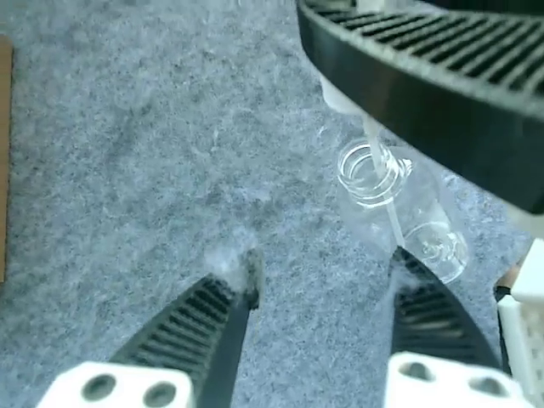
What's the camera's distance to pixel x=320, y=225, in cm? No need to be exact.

22 cm

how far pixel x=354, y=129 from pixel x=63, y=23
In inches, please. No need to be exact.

8 in

